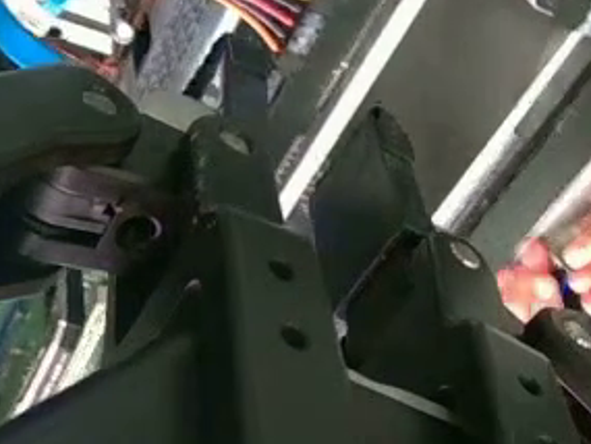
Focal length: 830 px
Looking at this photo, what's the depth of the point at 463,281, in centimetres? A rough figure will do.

~12 cm

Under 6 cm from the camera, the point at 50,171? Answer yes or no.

No

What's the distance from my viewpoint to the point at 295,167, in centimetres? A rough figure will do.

~24 cm

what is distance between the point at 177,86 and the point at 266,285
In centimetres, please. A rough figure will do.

~15 cm

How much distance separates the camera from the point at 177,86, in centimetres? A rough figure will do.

~23 cm

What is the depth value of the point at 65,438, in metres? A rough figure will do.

~0.07 m

